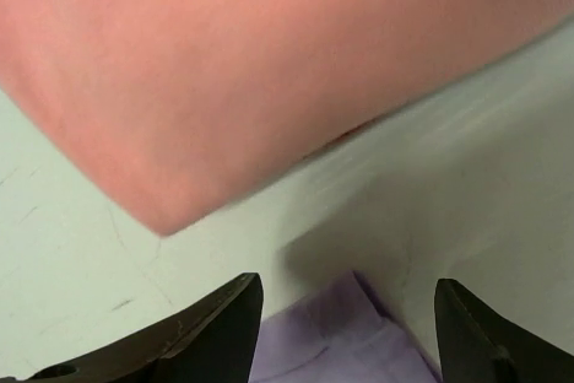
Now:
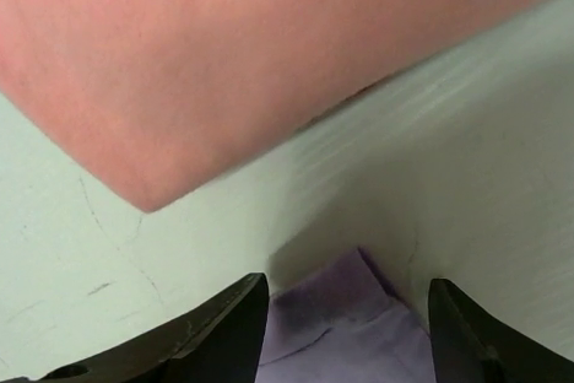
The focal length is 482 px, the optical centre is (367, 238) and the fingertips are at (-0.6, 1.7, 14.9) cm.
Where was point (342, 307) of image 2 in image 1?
[339, 325]
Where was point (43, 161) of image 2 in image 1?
[77, 191]
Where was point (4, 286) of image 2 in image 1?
[38, 301]
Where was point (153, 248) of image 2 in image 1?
[170, 269]
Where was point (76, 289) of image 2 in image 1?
[101, 304]
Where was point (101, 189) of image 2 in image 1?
[125, 216]
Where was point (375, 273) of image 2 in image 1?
[369, 295]
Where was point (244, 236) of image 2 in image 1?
[250, 260]
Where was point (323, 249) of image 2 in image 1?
[321, 272]
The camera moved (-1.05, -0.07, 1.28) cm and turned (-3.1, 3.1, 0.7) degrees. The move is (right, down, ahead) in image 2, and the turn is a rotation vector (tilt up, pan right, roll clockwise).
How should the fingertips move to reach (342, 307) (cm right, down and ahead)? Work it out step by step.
Same point in image 1: (339, 325)
Lens distortion: small
Corrected for the turn = (339, 325) rotated by (3.1, -3.1, -0.7) degrees = (314, 299)
Shift in x = 314 - 342 = -28 px
Pixels from centre = 314 - 367 = -53 px
Depth = (focal length * move right - pixels from centre * move ahead) / shift = (482 * (-1.05) - (-53) * 1.28) / (-28) = (-506.1 - (-67.84)) / (-28) = -438.26 / (-28) = 15.7 cm
Right of the camera = (x - centre x) * depth / focal length = (342 - 367) * 15.7 / 482 = -0.8 cm
Down from the camera = (y - centre y) * depth / focal length = (307 - 238) * 15.7 / 482 = 2.2 cm
From the fingertips = (right, down, depth) - fingertips = (-0.8, 2.2, 15.7) - (-0.6, 1.7, 14.9) = (-0.2, 0.5, 0.8) cm
Between the fingers? yes
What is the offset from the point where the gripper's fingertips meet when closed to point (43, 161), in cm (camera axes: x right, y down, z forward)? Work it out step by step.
Same point in image 1: (77, 191)
Lens distortion: small
Corrected for the turn = (77, 191) rotated by (3.1, -3.1, -0.7) degrees = (37, 166)
Shift in x = 37 - 43 = -6 px, too small to triangulate
Depth ≈ 15.3 cm
Right of the camera = (x - centre x) * depth / focal length = (43 - 367) * 15.3 / 482 = -10.3 cm
Down from the camera = (y - centre y) * depth / focal length = (161 - 238) * 15.3 / 482 = -2.4 cm
From the fingertips = (right, down, depth) - fingertips = (-10.3, -2.4, 15.3) - (-0.6, 1.7, 14.9) = (-9.7, -4.1, 0.4) cm
Between the fingers? no
